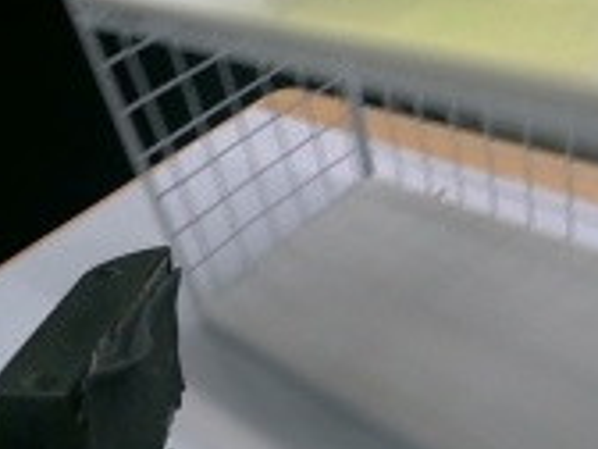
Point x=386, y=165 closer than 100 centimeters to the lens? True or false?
True
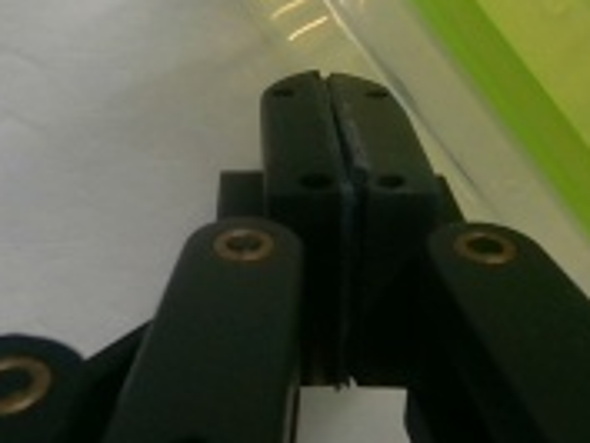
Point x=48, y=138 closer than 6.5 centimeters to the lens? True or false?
False
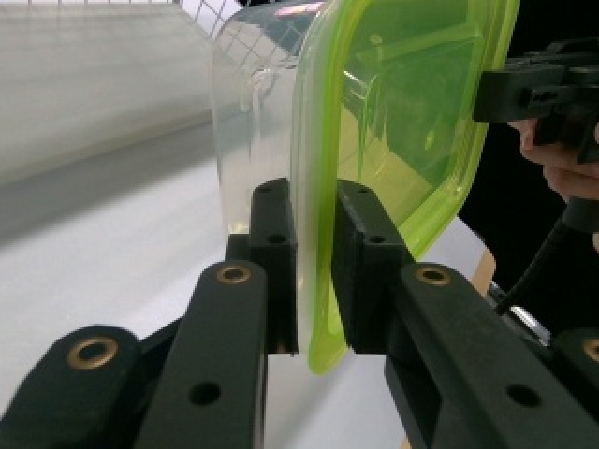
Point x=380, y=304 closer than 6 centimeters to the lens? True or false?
False
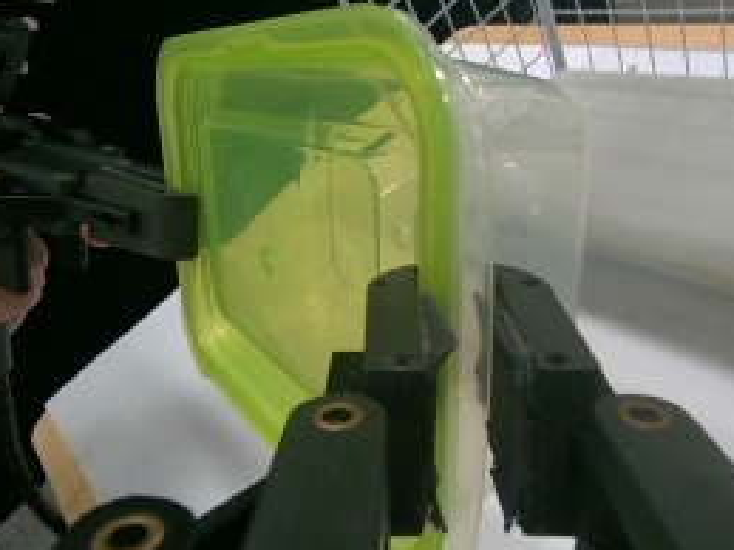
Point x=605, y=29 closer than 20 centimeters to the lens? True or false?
False
